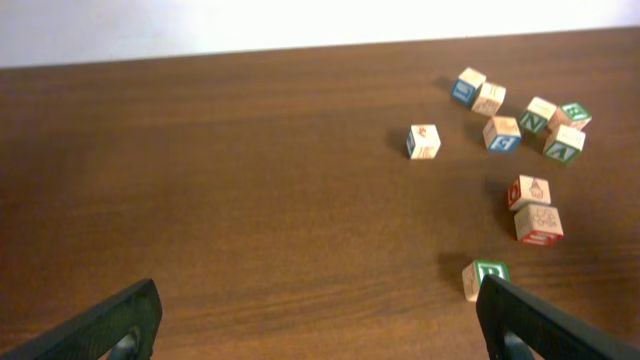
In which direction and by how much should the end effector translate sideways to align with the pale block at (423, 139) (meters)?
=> Right 0.122 meters
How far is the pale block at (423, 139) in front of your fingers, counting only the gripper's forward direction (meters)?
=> 0.298 meters
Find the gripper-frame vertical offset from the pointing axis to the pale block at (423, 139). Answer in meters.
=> Down 0.054 meters
